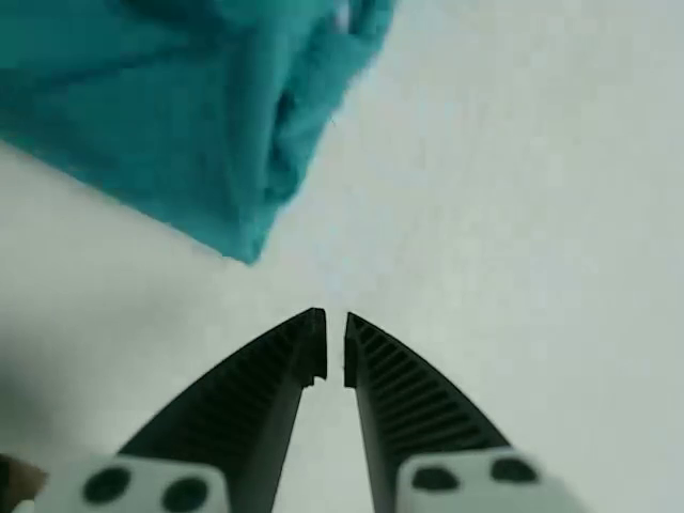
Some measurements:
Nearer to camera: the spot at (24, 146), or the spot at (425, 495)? spot at (425, 495)
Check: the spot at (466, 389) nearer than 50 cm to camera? yes
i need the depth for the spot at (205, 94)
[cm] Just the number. 16
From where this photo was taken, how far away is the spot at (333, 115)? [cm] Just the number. 17
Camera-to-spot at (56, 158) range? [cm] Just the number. 15
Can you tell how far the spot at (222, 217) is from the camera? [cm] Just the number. 17
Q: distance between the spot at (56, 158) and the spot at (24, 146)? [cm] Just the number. 1
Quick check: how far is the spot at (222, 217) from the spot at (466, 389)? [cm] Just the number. 12
